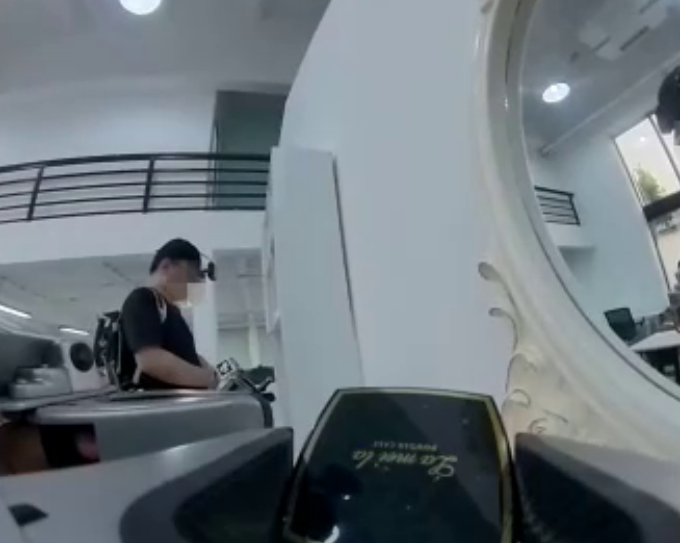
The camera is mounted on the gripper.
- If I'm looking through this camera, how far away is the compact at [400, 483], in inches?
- 3.5 inches
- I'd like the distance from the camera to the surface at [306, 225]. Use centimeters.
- 112.0 centimeters
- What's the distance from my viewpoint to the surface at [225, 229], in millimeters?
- 3430 millimeters
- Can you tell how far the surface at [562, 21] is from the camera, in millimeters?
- 246 millimeters
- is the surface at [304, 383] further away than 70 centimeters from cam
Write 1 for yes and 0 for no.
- 1
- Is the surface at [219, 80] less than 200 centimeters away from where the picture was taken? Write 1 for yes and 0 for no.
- 0
